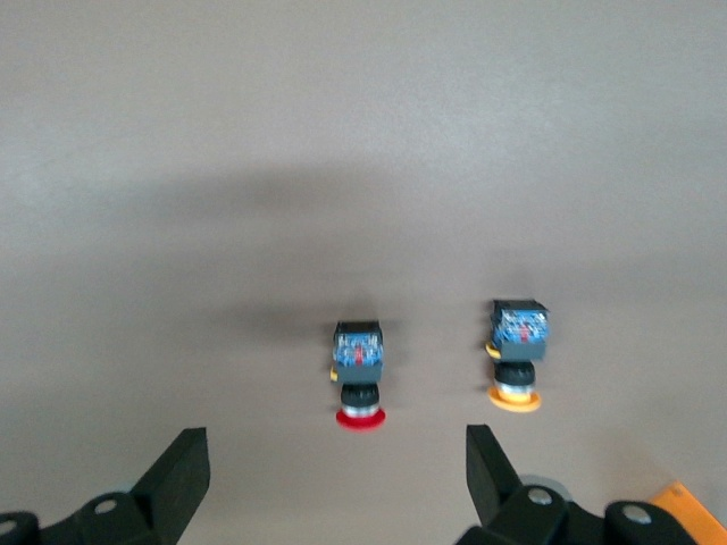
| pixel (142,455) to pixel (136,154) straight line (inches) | 9.7 |
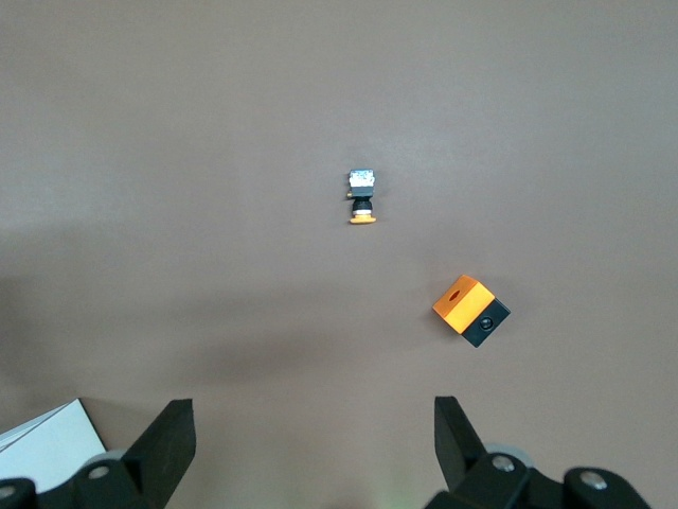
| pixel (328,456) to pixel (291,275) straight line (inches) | 12.1 |
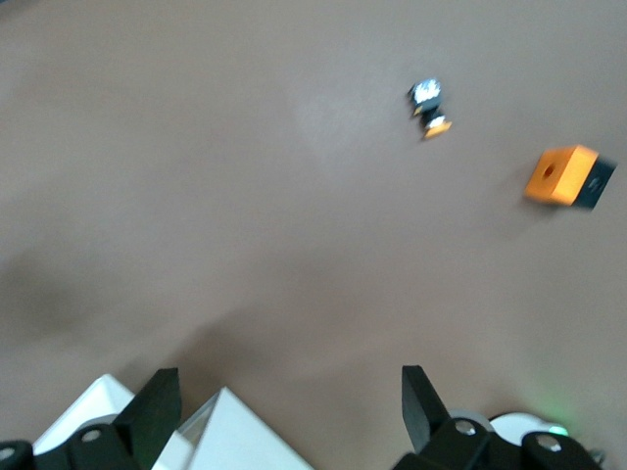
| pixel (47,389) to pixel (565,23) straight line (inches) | 39.8 |
